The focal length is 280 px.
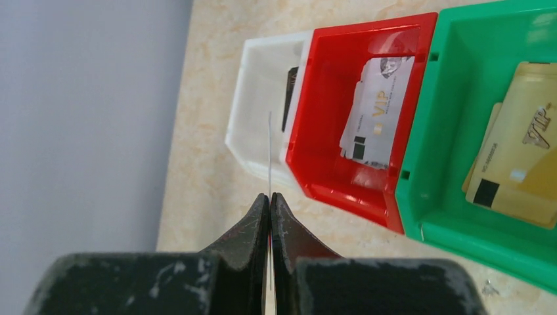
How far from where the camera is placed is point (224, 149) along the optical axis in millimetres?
528

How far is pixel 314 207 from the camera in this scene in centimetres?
36.9

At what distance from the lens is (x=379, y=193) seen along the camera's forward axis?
28.9cm

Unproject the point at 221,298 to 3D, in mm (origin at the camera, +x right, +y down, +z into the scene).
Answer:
(-8, 18, 37)

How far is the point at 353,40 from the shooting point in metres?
0.27

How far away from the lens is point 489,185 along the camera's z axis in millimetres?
228

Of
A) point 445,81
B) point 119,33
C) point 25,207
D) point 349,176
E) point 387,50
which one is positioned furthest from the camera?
point 119,33

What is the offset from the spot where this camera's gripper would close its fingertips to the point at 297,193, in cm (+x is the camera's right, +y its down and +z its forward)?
(2.9, 2.6, 24.3)

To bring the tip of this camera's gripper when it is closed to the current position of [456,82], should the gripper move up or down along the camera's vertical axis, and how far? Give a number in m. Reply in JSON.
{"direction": "up", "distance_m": 0.083}

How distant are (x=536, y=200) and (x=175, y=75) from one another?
0.73 metres

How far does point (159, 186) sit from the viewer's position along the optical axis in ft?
2.45

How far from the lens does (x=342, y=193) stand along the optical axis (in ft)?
0.95

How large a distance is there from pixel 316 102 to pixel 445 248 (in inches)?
7.10

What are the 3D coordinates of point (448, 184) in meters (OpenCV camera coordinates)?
(0.154, 0.022, 0.256)

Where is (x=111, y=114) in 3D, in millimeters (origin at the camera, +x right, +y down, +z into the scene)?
(-383, -103, 647)

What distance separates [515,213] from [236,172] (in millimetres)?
381

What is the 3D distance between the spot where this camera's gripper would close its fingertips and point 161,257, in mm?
116

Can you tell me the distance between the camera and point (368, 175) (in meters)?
0.31

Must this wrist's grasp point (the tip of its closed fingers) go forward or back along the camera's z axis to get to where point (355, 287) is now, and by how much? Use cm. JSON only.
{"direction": "back", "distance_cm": 11.8}

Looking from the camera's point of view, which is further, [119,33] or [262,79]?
[119,33]

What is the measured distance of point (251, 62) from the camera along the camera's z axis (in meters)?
0.38

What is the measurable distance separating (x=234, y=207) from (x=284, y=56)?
263 millimetres

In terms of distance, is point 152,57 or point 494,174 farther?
point 152,57

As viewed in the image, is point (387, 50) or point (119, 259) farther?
point (387, 50)

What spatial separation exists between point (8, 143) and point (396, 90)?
687 millimetres

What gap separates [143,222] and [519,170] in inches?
29.91

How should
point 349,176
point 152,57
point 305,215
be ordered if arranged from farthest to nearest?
point 152,57 → point 305,215 → point 349,176
